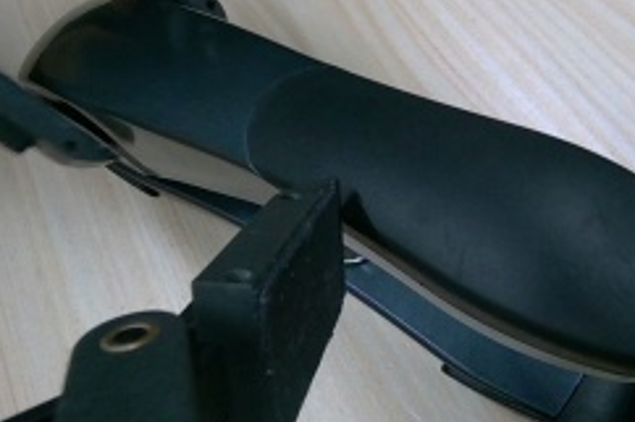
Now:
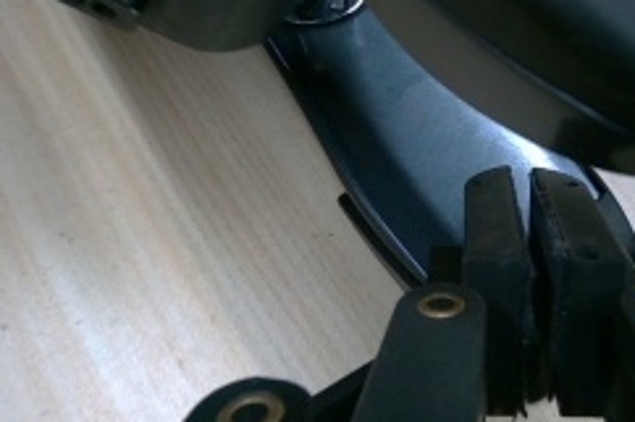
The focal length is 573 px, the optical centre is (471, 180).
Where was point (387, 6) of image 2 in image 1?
moved
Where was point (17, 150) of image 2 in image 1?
[101, 316]
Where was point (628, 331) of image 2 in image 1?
on the gripper
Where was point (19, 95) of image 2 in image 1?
[106, 275]
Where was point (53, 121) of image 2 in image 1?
[125, 295]
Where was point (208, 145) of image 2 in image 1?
hidden
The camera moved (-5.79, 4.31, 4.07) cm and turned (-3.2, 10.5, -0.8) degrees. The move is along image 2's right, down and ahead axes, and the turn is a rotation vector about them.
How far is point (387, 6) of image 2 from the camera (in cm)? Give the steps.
Match in image 1: it moved, so can't triangulate
Depth by eye ≈ 5.6 cm
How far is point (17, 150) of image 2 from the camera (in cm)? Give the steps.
Match in image 1: (101, 316)
Lens distortion: small
With the camera's turn undone = (101, 316) rotated by (3.2, -10.5, 0.8) degrees = (-66, 294)
Parallax in y = 294 − 150 = 144 px
Pixels from centre = 294 − 180 = 114 px
Depth = (focal length × move down − pixels from centre × move ahead) ÷ parallax = (573 × 4.31 − 114 × 4.07) ÷ 144 = (2469.63 − 463.98) ÷ 144 = 2005.65 ÷ 144 = 13.9 cm
